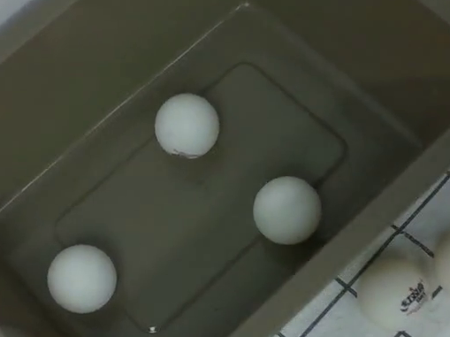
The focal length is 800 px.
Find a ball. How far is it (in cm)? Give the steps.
Pixel: (80, 274)
Opposite edges: (57, 303), (106, 254)
Span in the image = sqrt((106 - 57)**2 + (303 - 254)**2) = 69 px
Physical span ~ 3.9 cm
Distance from the camera = focal length * physical span / span in the image = 800 * 3.9 / 69 = 45.2 cm
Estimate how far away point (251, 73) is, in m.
0.52
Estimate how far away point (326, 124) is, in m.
0.51
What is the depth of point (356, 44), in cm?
48.9
